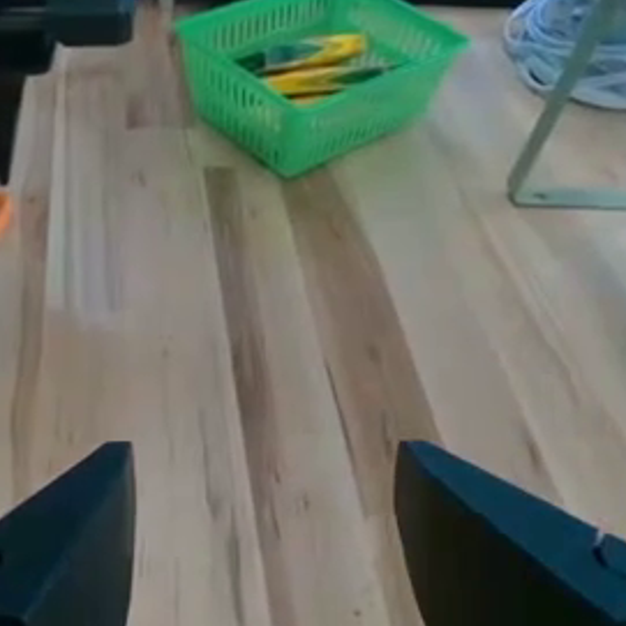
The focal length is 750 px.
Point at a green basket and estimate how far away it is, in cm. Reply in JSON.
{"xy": [294, 135], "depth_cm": 41.5}
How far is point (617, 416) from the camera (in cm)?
34.8
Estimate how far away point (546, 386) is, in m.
0.358
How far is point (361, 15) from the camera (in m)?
0.508
